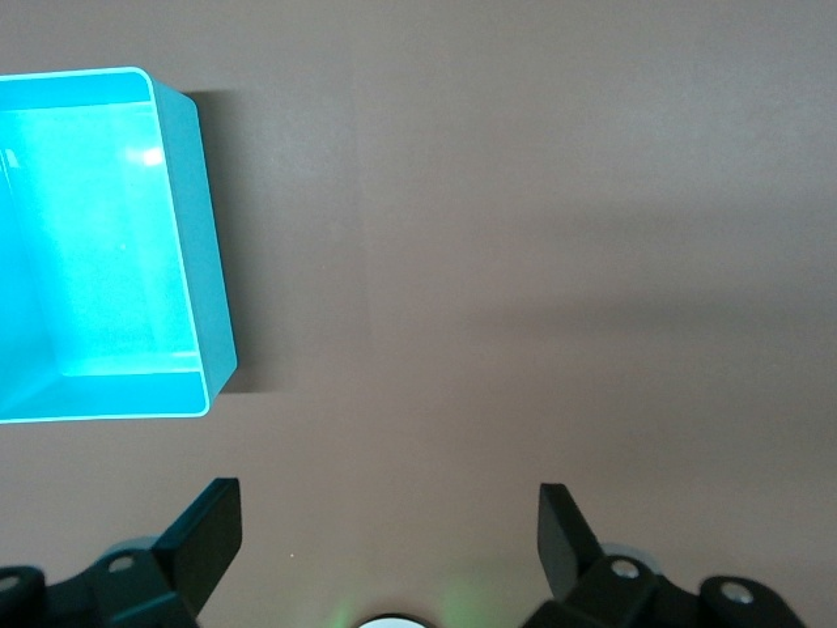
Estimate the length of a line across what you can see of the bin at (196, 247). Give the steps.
Real size ≈ 33.1 cm
Edge pixels: (108, 69), (119, 418)
Apparent size = √((119 - 108)² + (418 - 69)²) = 349 px
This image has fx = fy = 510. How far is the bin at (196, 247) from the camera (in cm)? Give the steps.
Distance from the camera = focal length · real size / apparent size = 510 · 33.1 / 349 = 48.4 cm
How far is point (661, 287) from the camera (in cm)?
55.5
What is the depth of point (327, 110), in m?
0.52
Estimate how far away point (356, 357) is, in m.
0.59
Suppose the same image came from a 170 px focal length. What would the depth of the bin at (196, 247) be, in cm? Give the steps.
Distance from the camera = focal length · real size / apparent size = 170 · 33.1 / 349 = 16.1 cm
